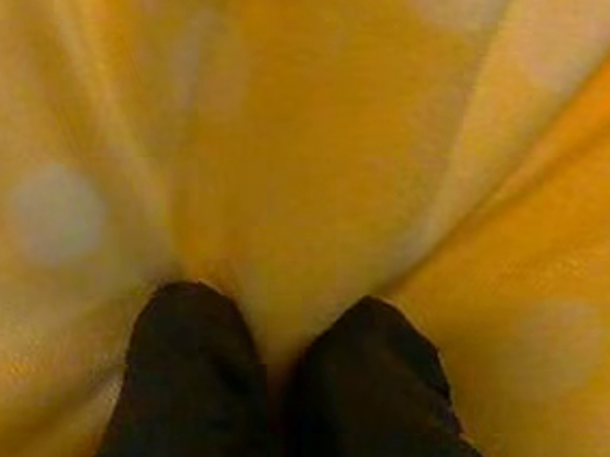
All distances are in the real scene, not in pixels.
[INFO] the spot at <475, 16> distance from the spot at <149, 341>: 0.040m.
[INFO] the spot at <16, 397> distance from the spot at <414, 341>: 0.046m.
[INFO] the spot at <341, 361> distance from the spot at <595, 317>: 0.031m.
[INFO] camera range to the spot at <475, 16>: 0.075m.
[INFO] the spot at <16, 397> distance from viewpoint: 0.096m.
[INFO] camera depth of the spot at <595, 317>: 0.094m.
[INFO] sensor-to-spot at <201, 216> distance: 0.086m.
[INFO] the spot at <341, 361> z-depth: 0.078m.
